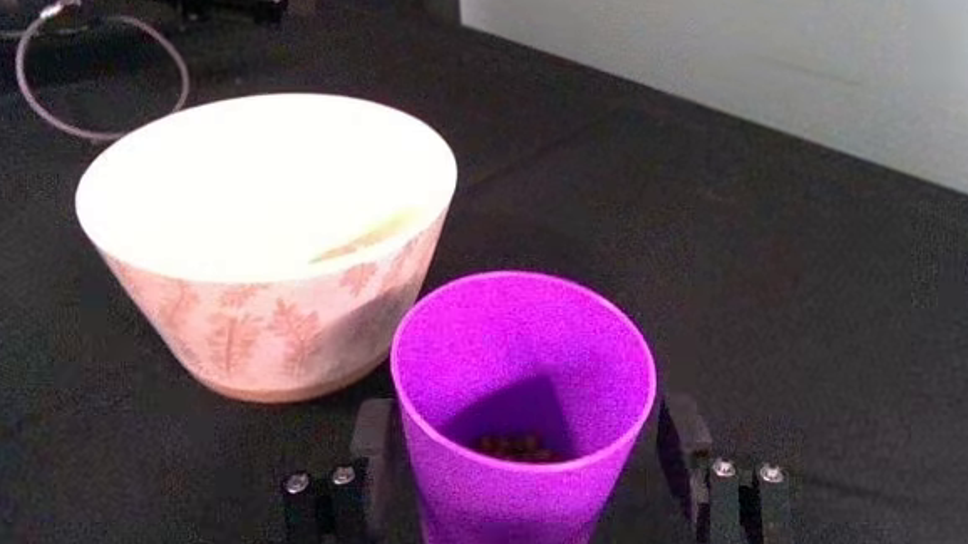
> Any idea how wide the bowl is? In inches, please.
about 5.0 inches
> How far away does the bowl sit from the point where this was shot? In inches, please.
about 7.9 inches
